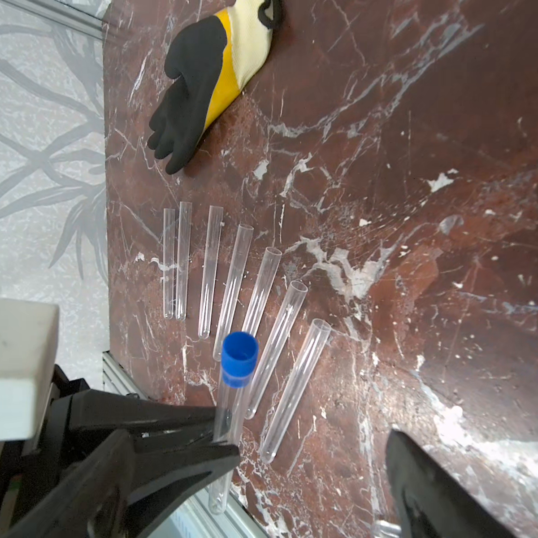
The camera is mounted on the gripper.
Compute the distance between the fingertips and the blue stopper at pixel 240,344.
A: 23 mm
B: 13 mm
C: 76 mm
D: 42 mm
Answer:
D
Is the tube at pixel 214,225 beyond where the jaws end up after a 100 mm advance along their pointing direction?
A: Yes
B: No
Answer:
A
So is the tube at pixel 214,225 left of the fingers, or right of them?
A: left
B: right
Answer:
A
